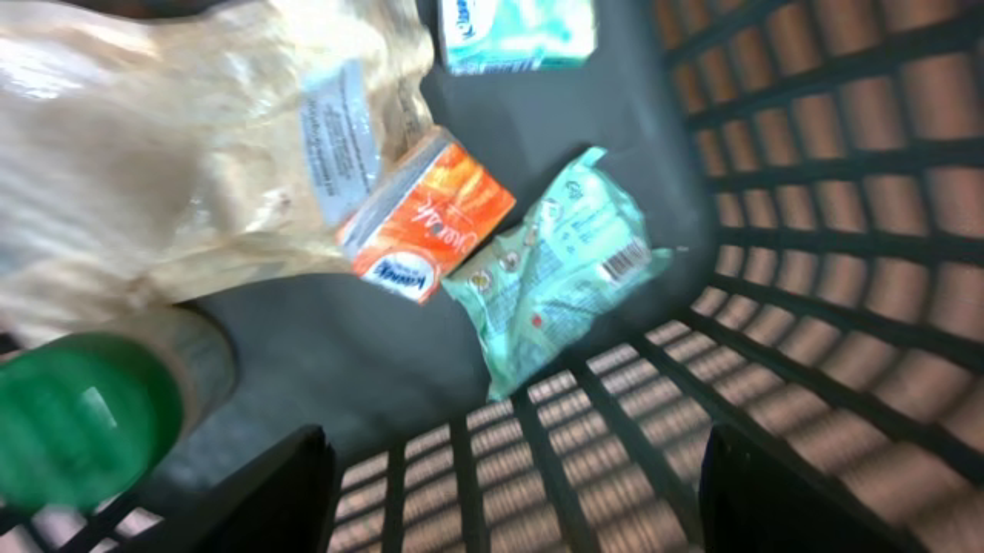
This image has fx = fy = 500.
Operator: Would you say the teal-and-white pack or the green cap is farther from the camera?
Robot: the teal-and-white pack
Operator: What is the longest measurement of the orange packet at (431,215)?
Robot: approximately 0.076 m
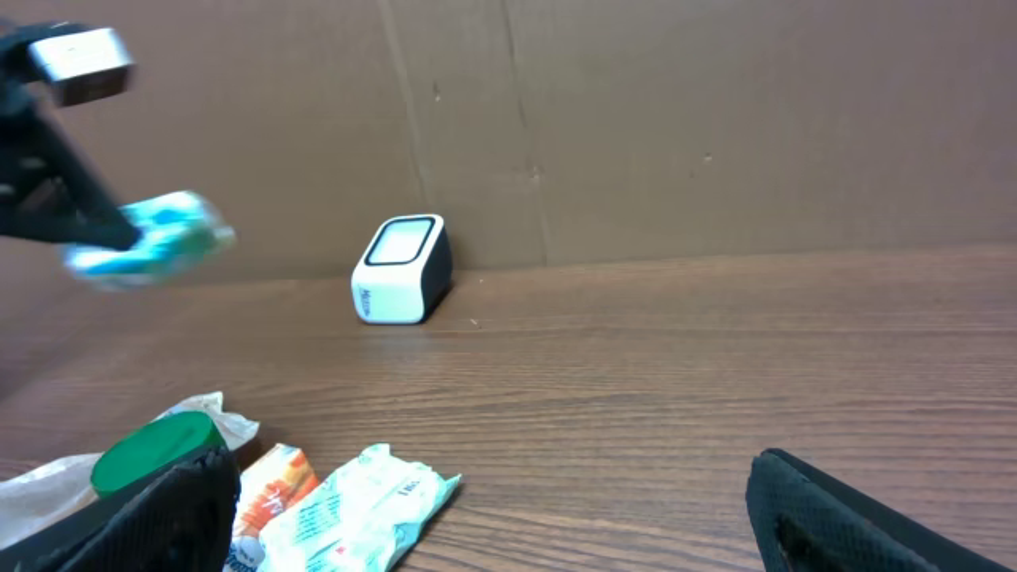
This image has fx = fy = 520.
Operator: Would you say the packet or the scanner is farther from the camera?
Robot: the scanner
